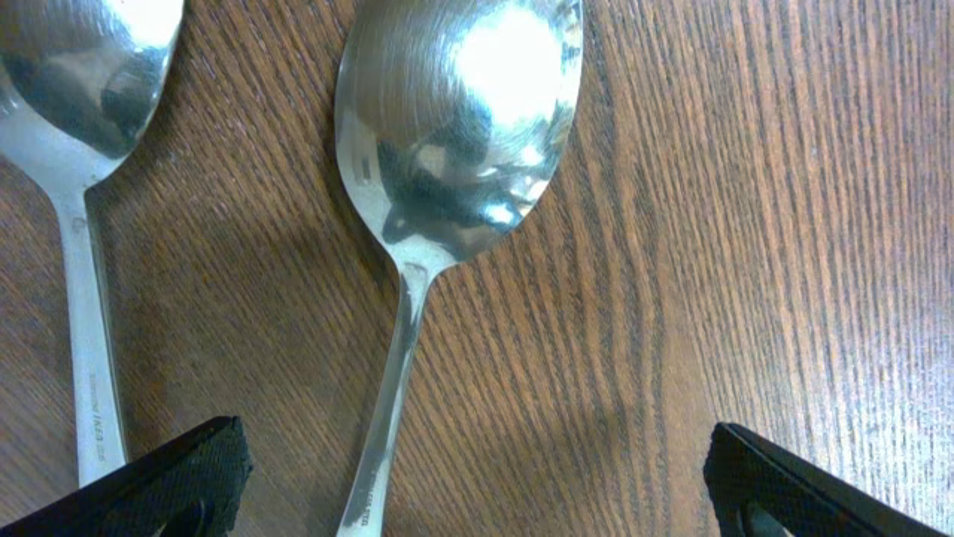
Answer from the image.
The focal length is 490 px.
1. What lateral correction lines the TCP up with the spoon at column 455, row 102 (meters)? Use a full sentence.
Lining my fingers up with the spoon at column 455, row 102 takes a sideways move of 0.003 m left.
2. Distance from the jaw tips to the spoon at column 455, row 102 along the approach axis (meters)? Use a full sentence.
Along the gripper's pointing direction, the spoon at column 455, row 102 lies ahead of the fingertips by 0.018 m.
